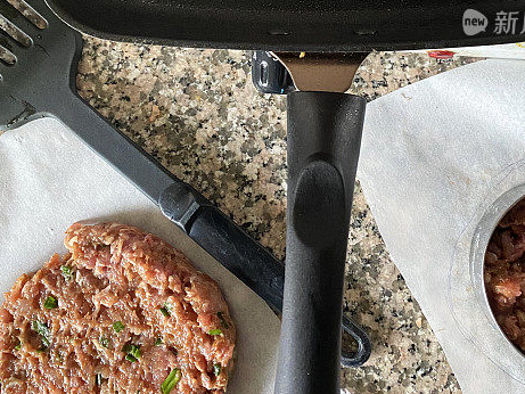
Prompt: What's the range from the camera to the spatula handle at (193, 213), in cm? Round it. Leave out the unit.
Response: 62

